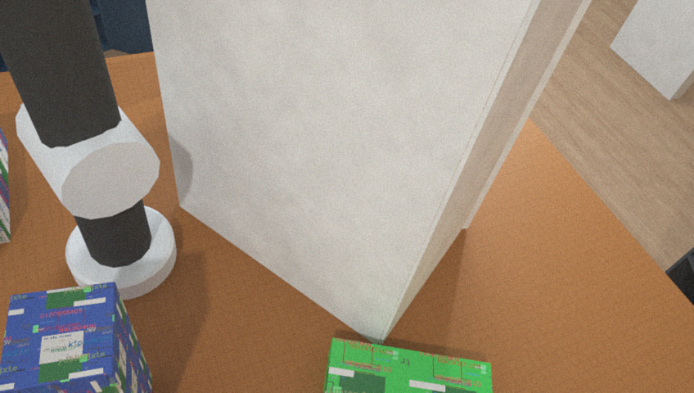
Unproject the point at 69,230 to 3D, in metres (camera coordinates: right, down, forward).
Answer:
(-0.341, 0.042, 0.658)

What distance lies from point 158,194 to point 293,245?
9.20 inches

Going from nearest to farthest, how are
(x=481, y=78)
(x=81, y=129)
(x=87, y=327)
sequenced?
(x=481, y=78) < (x=87, y=327) < (x=81, y=129)

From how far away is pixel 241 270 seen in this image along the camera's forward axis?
65.7 cm

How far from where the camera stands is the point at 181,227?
0.684 meters

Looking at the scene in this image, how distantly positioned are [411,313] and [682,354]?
347 millimetres

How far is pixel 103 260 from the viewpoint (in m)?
0.588

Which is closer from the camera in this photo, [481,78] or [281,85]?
[481,78]

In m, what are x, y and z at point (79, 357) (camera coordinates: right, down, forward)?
(-0.184, 0.111, 0.369)

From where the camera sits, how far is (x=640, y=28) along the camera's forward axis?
238.2 centimetres

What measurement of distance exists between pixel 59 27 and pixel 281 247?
32.2 cm

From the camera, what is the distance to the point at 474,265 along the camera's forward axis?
0.710 metres

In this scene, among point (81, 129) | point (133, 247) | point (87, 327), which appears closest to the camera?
point (87, 327)

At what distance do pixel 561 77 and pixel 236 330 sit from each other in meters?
2.144

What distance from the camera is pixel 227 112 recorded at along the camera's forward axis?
0.505 metres

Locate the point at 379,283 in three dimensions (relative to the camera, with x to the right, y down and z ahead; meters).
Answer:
(0.032, 0.087, 0.535)

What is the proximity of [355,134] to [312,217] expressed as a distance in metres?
0.137

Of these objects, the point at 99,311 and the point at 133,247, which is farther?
the point at 133,247

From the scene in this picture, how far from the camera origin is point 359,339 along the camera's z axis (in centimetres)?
62.2

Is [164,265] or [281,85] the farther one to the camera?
[164,265]

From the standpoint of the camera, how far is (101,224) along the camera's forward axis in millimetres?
534

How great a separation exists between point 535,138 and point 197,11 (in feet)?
2.057

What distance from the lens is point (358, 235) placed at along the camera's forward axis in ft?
1.652
